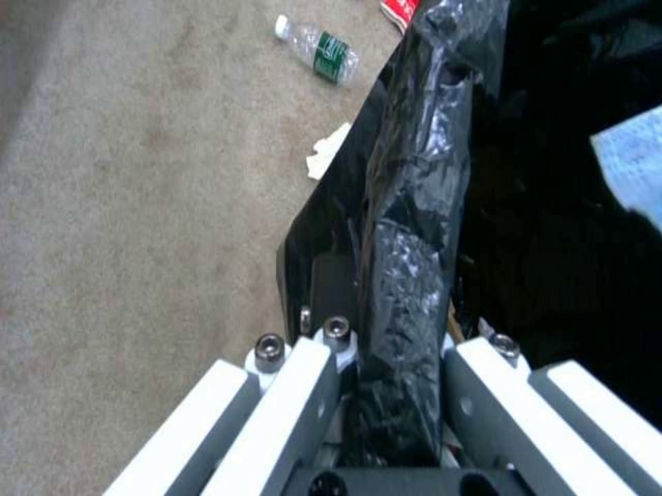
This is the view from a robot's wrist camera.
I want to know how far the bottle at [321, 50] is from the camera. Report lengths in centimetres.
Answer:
about 64.8 centimetres
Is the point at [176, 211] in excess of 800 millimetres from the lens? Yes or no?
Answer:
no
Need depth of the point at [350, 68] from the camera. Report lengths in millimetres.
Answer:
about 661 millimetres
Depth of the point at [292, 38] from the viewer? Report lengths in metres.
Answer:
about 0.673 metres
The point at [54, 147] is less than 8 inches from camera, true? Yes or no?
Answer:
no
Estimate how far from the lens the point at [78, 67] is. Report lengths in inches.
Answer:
about 21.7 inches
